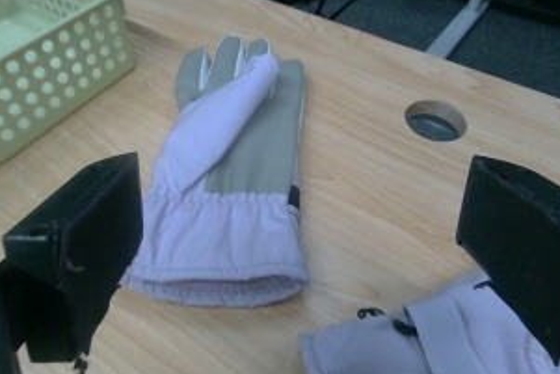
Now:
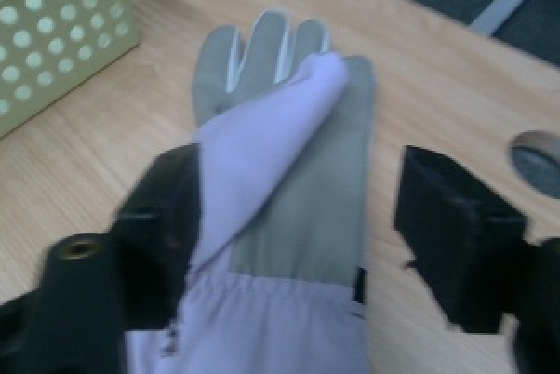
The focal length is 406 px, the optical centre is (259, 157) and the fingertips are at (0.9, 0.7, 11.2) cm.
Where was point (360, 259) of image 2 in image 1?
[292, 180]
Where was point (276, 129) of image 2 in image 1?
[229, 104]
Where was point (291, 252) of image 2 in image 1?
[245, 178]
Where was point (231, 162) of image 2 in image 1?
[200, 129]
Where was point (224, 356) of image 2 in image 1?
[201, 239]
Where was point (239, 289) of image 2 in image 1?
[211, 201]
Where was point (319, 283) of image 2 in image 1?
[264, 194]
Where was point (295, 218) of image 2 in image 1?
[248, 159]
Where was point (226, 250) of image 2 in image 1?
[202, 179]
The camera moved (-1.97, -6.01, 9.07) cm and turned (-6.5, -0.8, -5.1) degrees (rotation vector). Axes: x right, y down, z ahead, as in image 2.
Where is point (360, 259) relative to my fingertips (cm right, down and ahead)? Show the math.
Same point in image 1: (292, 180)
Lens distortion: small
With the camera's turn undone = (292, 180) rotated by (6.5, 0.8, 5.1) degrees = (298, 137)
Disparity in y = 137 - 259 = -122 px
Pixels from centre = 137 - 157 = -20 px
Depth = (focal length · move down - pixels from centre · move ahead) / disparity = (406 · (-6.01) - (-20) · 9.07) / (-122) = (-2440.06 - (-181.4)) / (-122) = -2258.66 / (-122) = 18.5 cm
Right of the camera = (x - centre x) · depth / focal length = (360 - 259) · 18.5 / 406 = 4.6 cm
Down from the camera = (y - centre y) · depth / focal length = (259 - 157) · 18.5 / 406 = 4.6 cm
From the fingertips = (right, down, depth) - fingertips = (4.6, 4.6, 18.5) - (0.9, 0.7, 11.2) = (3.7, 3.9, 7.3) cm
Is that point where the fingertips would close? no
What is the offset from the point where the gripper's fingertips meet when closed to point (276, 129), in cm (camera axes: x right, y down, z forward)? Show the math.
Same point in image 1: (229, 104)
Lens distortion: small
With the camera's turn undone = (229, 104) rotated by (6.5, 0.8, 5.1) degrees = (241, 54)
Disparity in y = 54 - 129 = -75 px
Pixels from centre = 54 - 157 = -103 px
Depth = (focal length · move down - pixels from centre · move ahead) / disparity = (406 · (-6.01) - (-103) · 9.07) / (-75) = (-2440.06 - (-934.21)) / (-75) = -1505.85 / (-75) = 20.1 cm
Right of the camera = (x - centre x) · depth / focal length = (276 - 259) · 20.1 / 406 = 0.8 cm
Down from the camera = (y - centre y) · depth / focal length = (129 - 157) · 20.1 / 406 = -1.4 cm
From the fingertips = (right, down, depth) - fingertips = (0.8, -1.4, 20.1) - (0.9, 0.7, 11.2) = (-0.1, -2.1, 8.9) cm
Is that point where the fingertips would close? no
